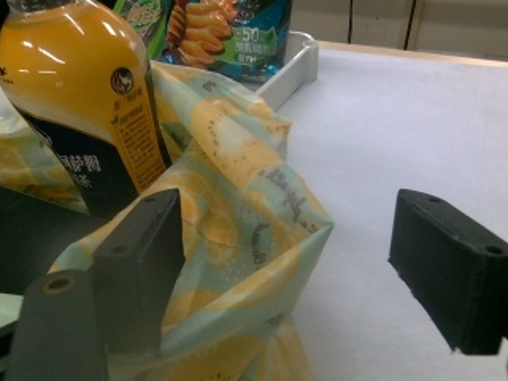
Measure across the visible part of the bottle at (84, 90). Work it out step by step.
Physical span ≈ 5.7 cm
Opposite edges: (32, 127), (145, 48)
Apparent span = √((145 − 32)² + (127 − 48)²) = 138 px
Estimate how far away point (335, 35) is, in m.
1.429
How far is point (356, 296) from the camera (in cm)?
18.7
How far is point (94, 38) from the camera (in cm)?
13.1
